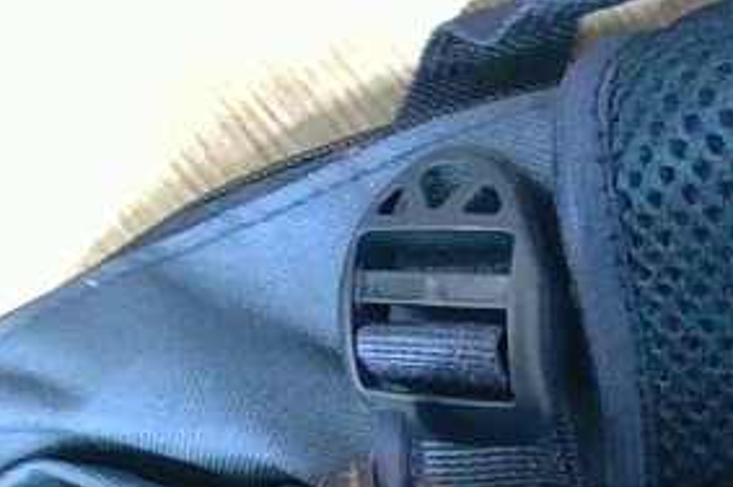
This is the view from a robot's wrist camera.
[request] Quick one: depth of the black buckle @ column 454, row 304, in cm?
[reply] Roughly 15.2 cm.
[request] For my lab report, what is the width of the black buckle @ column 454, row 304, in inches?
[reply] Looks like 1.2 in.
